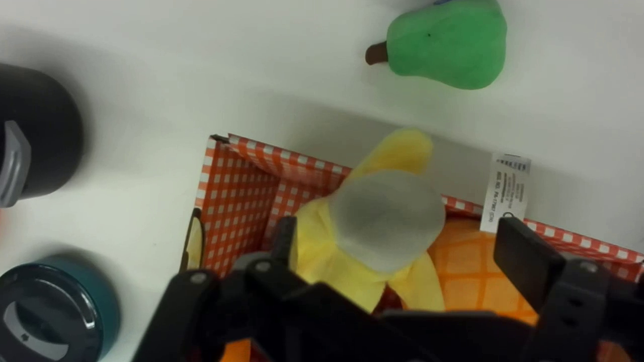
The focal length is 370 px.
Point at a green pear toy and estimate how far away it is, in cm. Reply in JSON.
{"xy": [444, 47], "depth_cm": 25.3}
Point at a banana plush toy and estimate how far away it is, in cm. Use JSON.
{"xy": [370, 228], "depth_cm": 17.0}
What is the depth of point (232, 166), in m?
0.25
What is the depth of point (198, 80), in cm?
31.0
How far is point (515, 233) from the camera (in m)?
0.14
